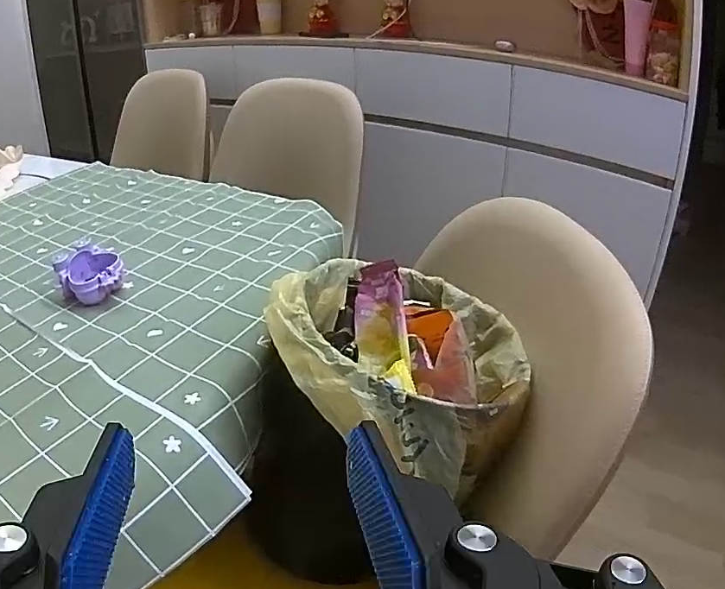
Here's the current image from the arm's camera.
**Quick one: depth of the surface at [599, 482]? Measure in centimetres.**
32.5 centimetres

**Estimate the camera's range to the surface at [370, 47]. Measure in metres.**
1.267 metres

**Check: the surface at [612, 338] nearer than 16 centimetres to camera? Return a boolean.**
false

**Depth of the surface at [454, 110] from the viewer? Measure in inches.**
49.0 inches

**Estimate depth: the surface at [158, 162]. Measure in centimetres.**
144.6 centimetres

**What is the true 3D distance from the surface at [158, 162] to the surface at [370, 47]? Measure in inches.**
27.3 inches

